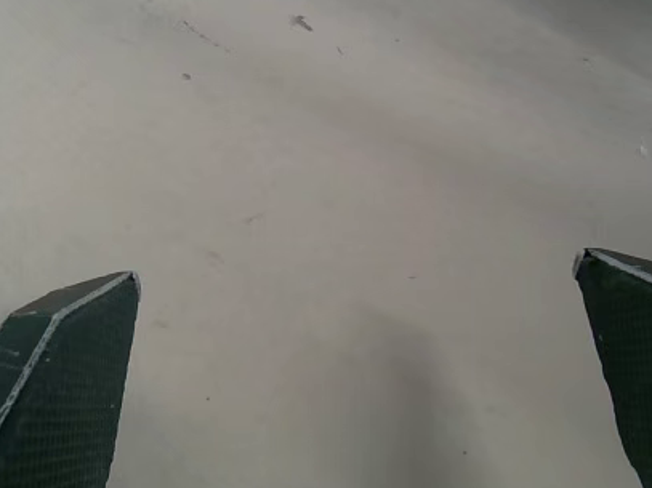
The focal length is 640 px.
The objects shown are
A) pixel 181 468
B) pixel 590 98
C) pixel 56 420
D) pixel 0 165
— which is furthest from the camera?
pixel 590 98

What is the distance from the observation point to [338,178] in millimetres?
159

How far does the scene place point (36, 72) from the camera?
0.157m

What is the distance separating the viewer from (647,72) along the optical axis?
9.59 inches

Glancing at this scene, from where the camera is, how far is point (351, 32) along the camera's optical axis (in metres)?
0.206

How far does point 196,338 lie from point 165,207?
0.111 feet

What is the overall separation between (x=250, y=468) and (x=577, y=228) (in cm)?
10.9

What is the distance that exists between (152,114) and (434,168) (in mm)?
74

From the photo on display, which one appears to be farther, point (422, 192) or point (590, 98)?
point (590, 98)

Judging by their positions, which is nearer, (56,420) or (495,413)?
(56,420)

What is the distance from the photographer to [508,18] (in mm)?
242

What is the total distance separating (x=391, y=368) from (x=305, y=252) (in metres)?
0.032

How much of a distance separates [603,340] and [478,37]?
0.157m

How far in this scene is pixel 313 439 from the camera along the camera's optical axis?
11.4cm

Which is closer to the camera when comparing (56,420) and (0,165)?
(56,420)

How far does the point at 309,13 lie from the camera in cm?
20.8

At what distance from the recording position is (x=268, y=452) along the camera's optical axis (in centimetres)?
11.0

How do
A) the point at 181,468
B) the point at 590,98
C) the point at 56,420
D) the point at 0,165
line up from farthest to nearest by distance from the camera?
the point at 590,98
the point at 0,165
the point at 181,468
the point at 56,420

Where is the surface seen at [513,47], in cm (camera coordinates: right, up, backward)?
(6.6, 7.0, -22.8)

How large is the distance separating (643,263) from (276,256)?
7.4 cm

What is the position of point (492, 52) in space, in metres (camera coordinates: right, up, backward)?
(0.057, 0.066, -0.221)

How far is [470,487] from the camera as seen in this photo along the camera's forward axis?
4.51 inches

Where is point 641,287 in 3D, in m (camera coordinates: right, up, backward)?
(0.040, -0.006, -0.083)
